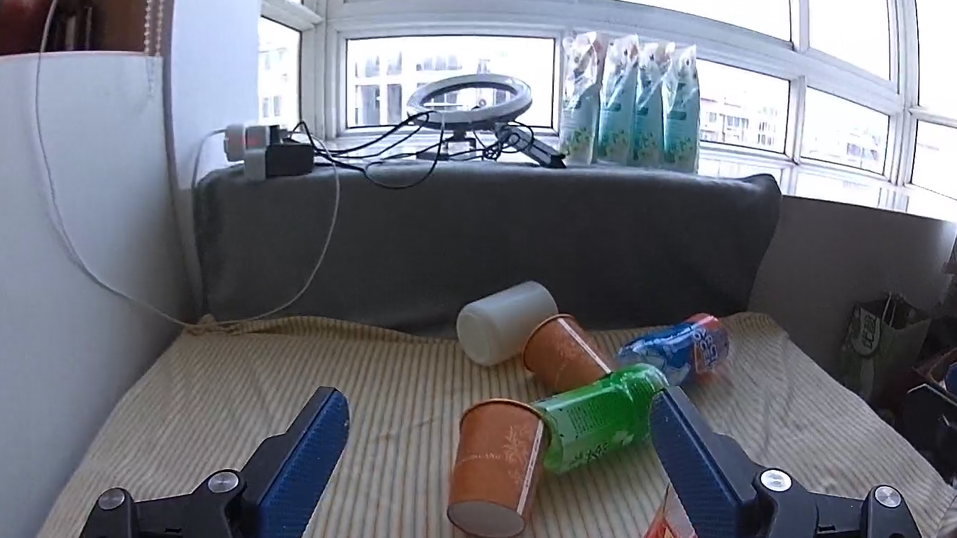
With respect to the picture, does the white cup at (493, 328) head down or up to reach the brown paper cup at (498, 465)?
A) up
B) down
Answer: B
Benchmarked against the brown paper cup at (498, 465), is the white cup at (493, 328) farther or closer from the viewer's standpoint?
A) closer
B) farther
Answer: B
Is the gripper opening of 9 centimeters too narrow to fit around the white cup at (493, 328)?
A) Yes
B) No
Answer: B
